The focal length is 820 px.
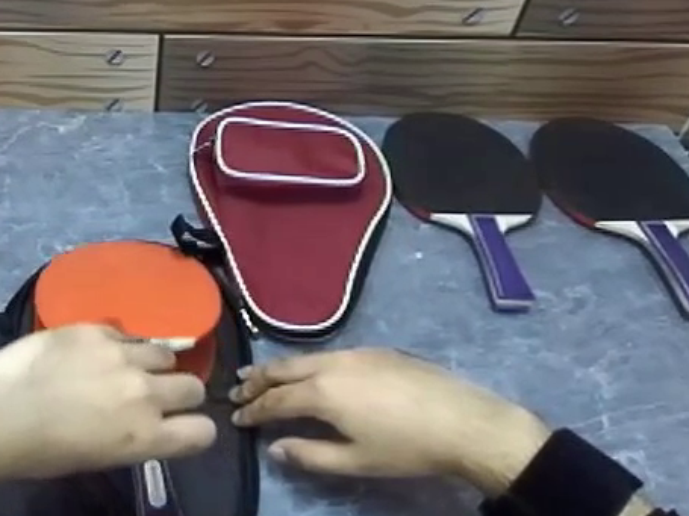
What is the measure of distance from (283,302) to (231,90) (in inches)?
10.30

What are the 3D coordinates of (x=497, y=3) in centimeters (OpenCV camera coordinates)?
(14.7, -24.9, 85.4)

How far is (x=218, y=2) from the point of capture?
78.8 centimetres

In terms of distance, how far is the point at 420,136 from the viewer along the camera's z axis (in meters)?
0.930

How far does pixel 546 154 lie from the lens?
3.127ft

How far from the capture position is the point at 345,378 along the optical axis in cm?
61.3

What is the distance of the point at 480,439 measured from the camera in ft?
1.930

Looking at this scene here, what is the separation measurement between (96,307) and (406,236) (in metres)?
0.329

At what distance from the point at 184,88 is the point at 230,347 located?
30.1 centimetres

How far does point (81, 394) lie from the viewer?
453 millimetres

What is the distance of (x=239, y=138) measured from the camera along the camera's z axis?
31.78 inches

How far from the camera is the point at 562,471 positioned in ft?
1.895

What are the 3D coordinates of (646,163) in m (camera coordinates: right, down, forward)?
(0.298, -0.102, 0.968)

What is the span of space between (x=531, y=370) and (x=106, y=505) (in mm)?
376

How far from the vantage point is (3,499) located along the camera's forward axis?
55.7cm

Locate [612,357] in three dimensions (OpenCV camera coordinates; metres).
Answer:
(0.214, 0.079, 0.811)
